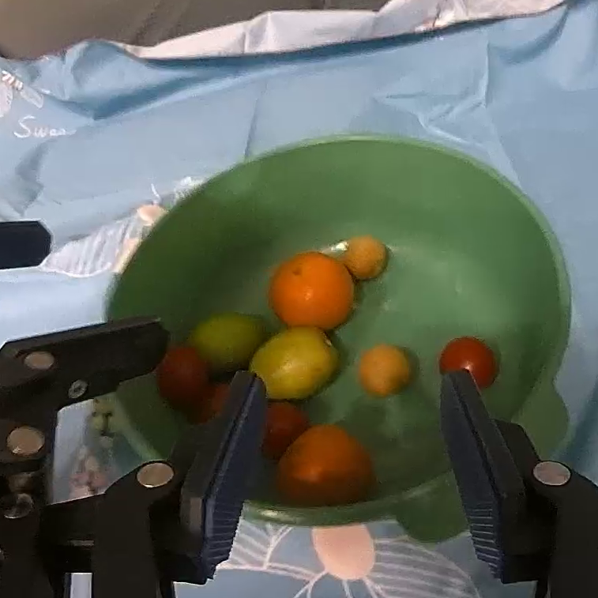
(1) 2.3in wide hole, the small yellow fruit at pixel (383, 366) pass or not
Return a boolean.
Solution: true
